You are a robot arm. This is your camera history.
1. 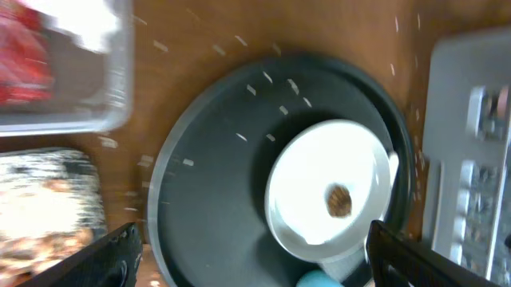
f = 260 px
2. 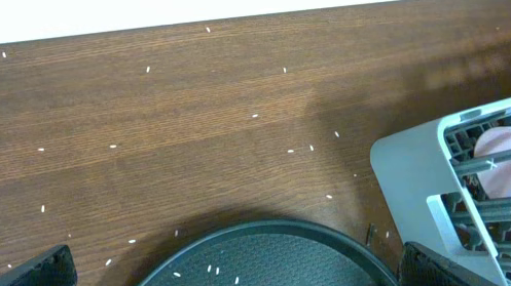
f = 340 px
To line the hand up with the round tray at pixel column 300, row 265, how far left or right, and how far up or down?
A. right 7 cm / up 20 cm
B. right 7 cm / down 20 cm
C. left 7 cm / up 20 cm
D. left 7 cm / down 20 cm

B

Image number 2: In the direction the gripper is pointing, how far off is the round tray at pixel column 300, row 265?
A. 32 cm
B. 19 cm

B

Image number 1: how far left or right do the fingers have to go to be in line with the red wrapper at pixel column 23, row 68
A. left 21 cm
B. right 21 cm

A

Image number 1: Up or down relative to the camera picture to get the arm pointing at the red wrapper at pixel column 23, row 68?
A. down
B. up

B

